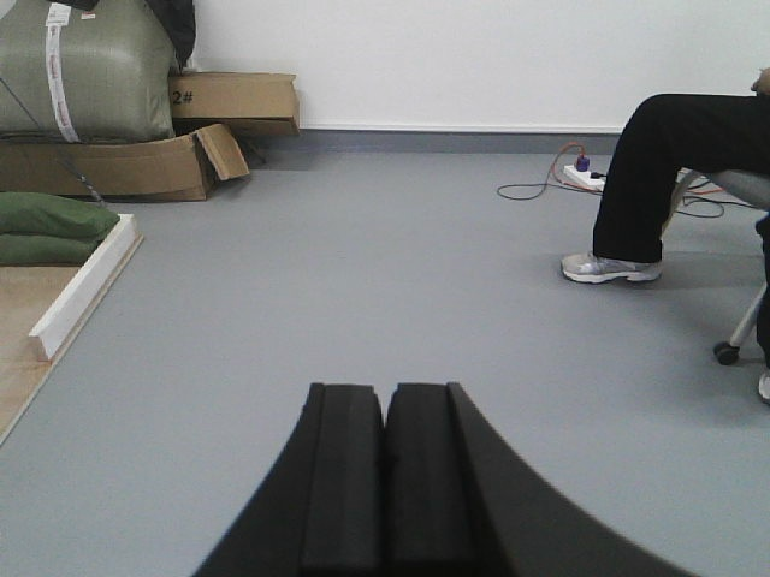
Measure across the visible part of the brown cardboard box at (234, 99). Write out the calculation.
True size ≈ 24.6 cm
Edge pixels: (234, 72), (234, 132)
Size in pixels = 132 - 72 = 60 px
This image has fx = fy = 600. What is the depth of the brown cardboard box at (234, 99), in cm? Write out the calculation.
Distance from the camera = focal length · true size / size in pixels = 600 · 24.6 / 60 = 246.0 cm
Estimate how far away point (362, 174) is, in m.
2.57
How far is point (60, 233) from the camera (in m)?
1.81
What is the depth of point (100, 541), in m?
1.08
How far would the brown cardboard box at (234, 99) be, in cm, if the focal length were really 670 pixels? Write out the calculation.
Distance from the camera = focal length · true size / size in pixels = 670 · 24.6 / 60 = 274.7 cm
